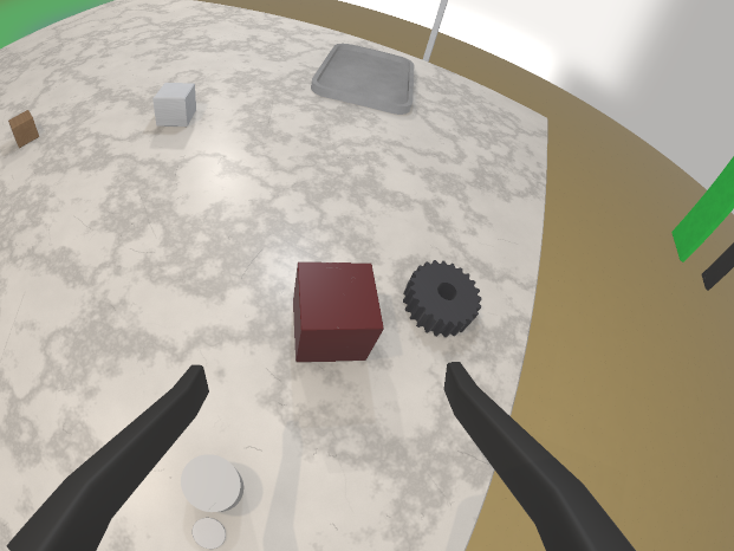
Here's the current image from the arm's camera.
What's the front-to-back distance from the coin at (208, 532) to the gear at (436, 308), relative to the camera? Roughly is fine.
11 centimeters
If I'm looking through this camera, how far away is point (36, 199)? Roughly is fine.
26 centimeters
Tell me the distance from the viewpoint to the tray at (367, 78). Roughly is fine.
53 centimeters
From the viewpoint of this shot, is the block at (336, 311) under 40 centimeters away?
Yes
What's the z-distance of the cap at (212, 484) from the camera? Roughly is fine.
17 centimeters
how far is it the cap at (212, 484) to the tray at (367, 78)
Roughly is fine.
56 centimeters
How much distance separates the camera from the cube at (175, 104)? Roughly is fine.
34 centimeters
